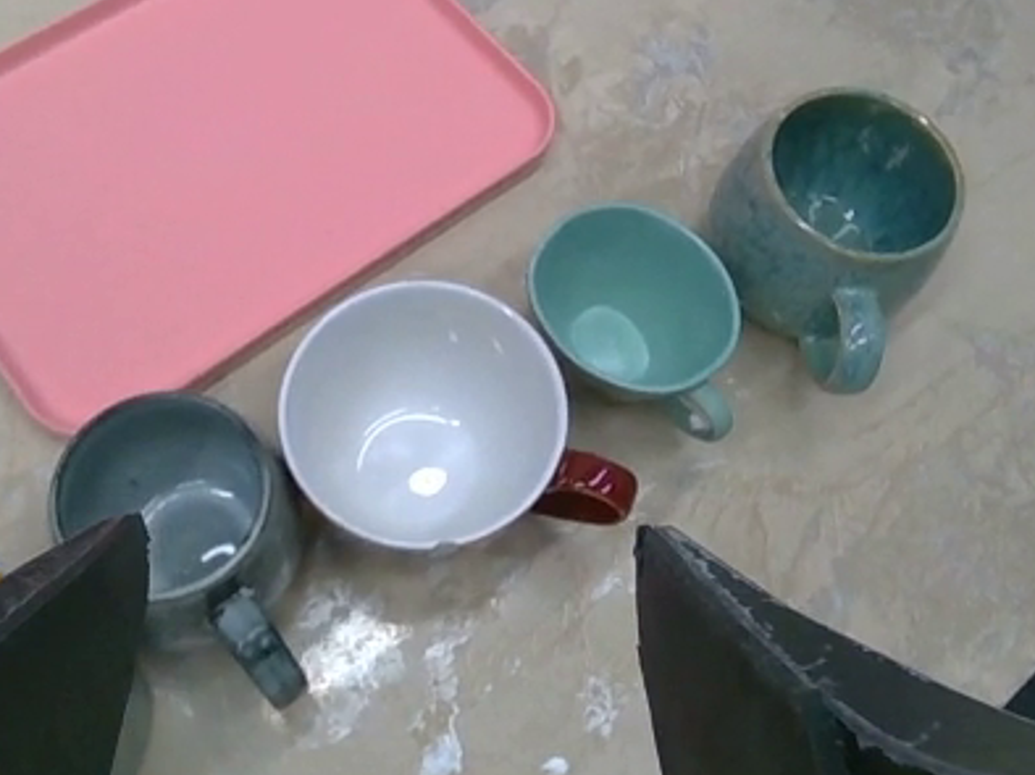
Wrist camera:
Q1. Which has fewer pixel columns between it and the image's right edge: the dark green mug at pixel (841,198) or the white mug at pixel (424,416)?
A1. The dark green mug

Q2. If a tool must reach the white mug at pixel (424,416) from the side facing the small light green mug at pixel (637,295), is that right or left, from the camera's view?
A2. Right

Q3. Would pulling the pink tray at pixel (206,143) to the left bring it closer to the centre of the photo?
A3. No

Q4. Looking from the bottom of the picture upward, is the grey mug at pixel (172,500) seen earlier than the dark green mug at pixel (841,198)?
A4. Yes

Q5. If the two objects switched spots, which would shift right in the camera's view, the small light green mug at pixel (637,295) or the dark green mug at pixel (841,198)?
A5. The small light green mug

